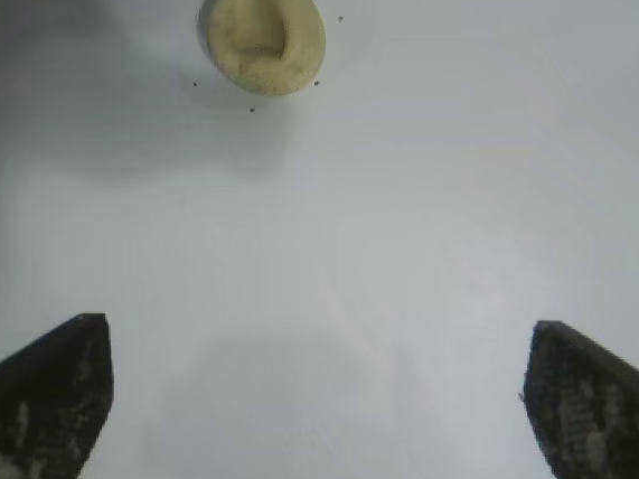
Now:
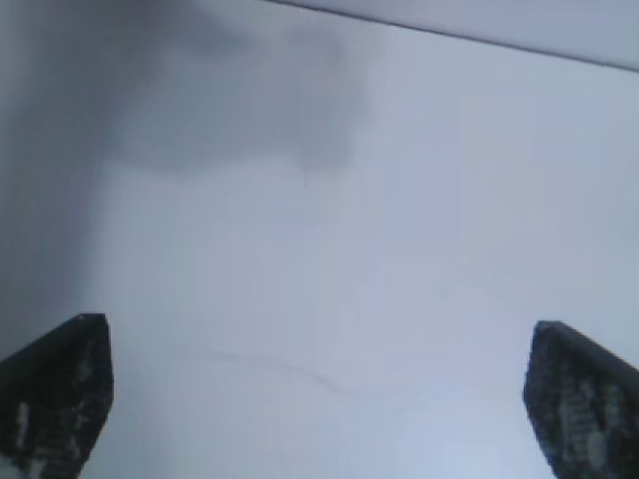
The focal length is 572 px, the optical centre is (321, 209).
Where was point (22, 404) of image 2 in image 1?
on the gripper
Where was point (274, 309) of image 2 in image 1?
out of view
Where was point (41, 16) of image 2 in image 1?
out of view
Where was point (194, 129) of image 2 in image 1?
out of view
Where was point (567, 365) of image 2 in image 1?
on the gripper
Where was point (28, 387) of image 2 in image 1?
on the gripper
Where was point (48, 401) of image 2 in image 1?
on the gripper
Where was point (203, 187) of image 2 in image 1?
out of view
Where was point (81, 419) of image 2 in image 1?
on the gripper
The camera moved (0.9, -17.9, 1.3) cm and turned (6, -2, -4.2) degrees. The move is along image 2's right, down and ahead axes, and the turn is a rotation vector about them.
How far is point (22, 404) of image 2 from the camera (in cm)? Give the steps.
Same point in image 1: it moves with the camera, so can't triangulate
Depth ~ 8.7 cm
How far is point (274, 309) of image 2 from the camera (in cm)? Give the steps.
Same point in image 1: out of view, so can't triangulate
Depth ~ 30.0 cm
